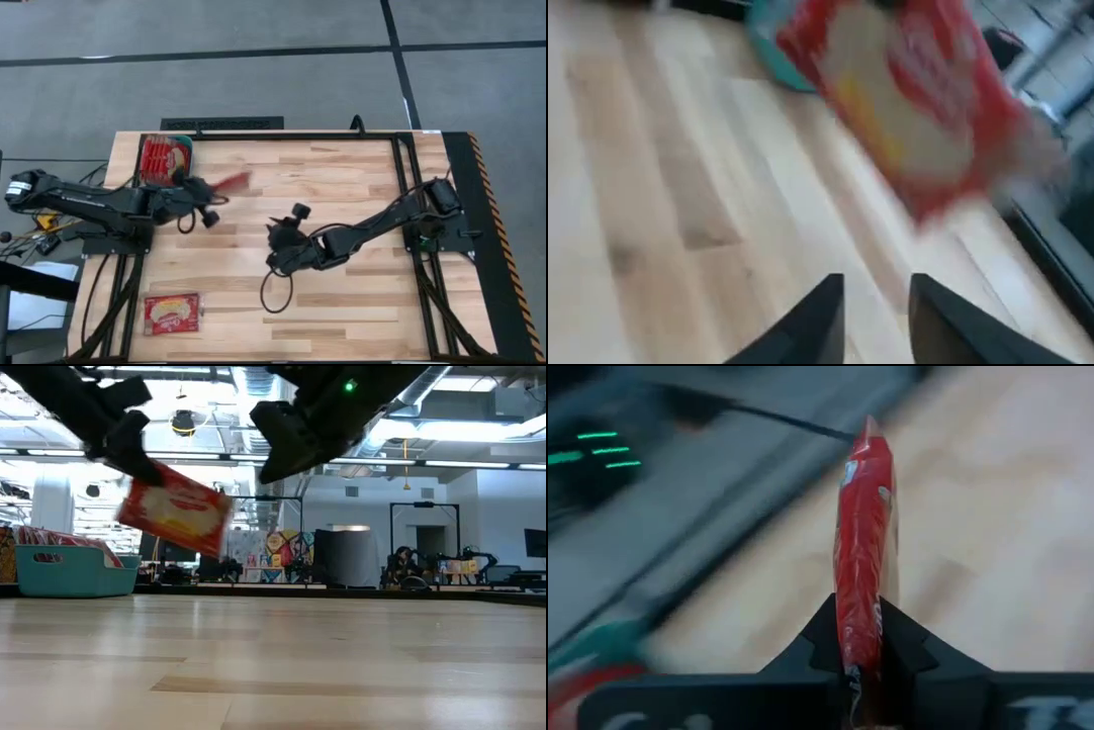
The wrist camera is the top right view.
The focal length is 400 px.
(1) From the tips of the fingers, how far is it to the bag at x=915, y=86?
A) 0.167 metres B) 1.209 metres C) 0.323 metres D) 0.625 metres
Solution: A) 0.167 metres
